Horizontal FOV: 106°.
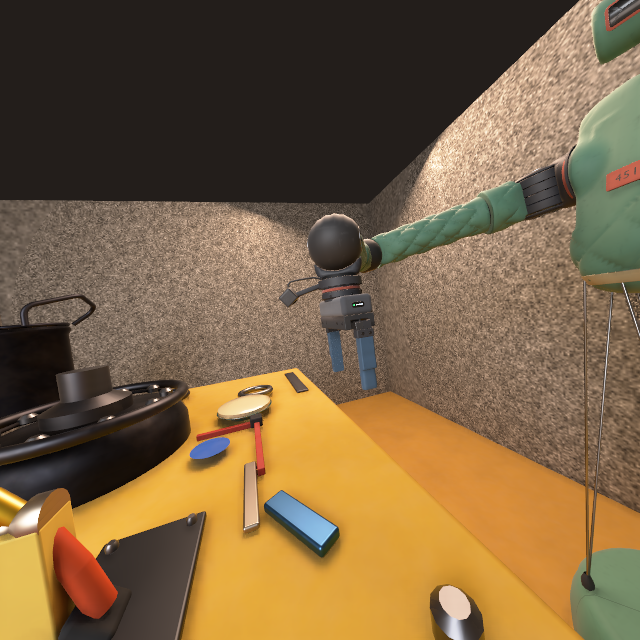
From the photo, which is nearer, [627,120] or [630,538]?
[627,120]

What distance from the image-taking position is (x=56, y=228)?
206.4 cm

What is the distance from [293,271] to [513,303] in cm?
195.6

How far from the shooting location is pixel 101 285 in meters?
2.156

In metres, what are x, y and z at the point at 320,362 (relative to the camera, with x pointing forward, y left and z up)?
(2.756, -0.006, -0.489)

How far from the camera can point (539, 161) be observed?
4.226ft

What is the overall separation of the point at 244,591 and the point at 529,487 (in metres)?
1.738

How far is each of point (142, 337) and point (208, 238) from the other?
1138 mm

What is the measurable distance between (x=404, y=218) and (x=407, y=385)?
5.796 feet

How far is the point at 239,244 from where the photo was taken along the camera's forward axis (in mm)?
2501

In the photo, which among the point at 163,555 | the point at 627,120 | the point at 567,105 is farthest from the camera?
the point at 567,105

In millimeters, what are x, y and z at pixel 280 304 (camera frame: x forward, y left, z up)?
(2624, 433, 170)

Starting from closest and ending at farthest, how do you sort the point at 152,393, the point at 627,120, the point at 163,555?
the point at 163,555 → the point at 627,120 → the point at 152,393

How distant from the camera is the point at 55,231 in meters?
2.062

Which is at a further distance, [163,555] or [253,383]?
[253,383]

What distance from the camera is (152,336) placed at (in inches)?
89.37

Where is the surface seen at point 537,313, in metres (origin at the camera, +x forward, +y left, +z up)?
(1.390, -1.263, 0.038)

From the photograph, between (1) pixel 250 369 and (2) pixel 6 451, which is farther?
(1) pixel 250 369

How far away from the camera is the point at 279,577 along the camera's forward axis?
0.950ft

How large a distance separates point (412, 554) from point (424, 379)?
7.590 feet

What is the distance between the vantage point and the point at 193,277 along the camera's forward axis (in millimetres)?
2374

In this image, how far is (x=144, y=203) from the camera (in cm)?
225.5

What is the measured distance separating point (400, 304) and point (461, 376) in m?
0.943
